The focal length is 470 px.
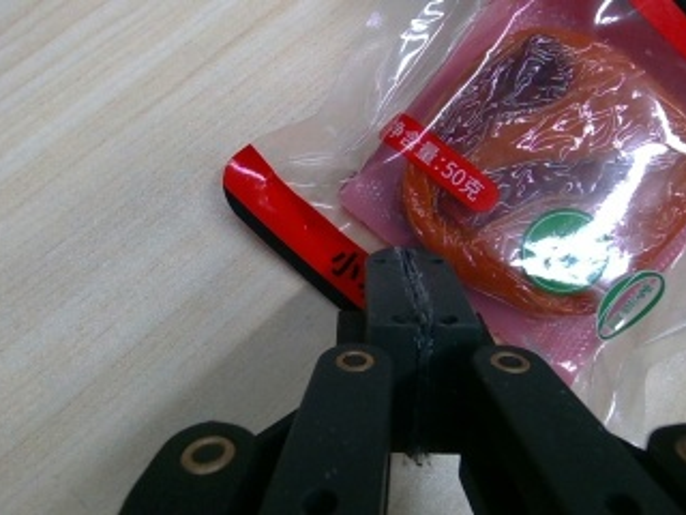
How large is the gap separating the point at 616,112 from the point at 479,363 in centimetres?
6.6

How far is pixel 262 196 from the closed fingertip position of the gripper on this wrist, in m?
0.04

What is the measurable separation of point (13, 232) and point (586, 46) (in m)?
0.14

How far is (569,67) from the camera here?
0.10m

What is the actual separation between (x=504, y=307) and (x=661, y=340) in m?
0.04

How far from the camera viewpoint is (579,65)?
0.10 m

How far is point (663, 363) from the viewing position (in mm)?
105

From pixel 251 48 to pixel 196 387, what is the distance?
91 millimetres

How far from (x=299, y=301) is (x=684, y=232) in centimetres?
8.7

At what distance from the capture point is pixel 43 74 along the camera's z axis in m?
0.12

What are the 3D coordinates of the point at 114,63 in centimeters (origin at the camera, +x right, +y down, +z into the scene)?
(-6.1, -5.2, 12.5)

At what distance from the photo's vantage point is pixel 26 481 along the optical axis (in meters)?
0.10

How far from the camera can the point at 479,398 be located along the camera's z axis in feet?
0.22

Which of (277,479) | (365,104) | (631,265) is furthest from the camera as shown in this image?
(365,104)

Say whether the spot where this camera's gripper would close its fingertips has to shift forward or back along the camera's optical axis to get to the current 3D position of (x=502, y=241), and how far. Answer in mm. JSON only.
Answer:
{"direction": "back", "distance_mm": 19}

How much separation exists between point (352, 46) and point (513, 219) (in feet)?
0.24

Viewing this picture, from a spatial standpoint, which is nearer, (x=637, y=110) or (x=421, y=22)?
(x=637, y=110)

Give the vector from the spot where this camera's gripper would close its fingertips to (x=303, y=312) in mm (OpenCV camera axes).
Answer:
(-24, 7, 0)

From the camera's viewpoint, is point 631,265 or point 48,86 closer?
point 631,265

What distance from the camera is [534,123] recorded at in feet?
0.32

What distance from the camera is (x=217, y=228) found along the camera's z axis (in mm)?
116

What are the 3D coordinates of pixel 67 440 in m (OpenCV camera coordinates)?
(-0.058, 0.039, 0.100)

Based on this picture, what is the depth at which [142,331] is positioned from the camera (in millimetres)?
108

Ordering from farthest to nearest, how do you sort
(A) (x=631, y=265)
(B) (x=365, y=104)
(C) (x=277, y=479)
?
(B) (x=365, y=104) → (A) (x=631, y=265) → (C) (x=277, y=479)

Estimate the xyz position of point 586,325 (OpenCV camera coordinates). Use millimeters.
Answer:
(51, 14, 95)

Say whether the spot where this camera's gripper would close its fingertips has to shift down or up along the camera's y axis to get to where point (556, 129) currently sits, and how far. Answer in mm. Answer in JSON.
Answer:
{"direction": "up", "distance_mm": 33}

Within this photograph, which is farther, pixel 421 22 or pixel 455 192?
pixel 421 22
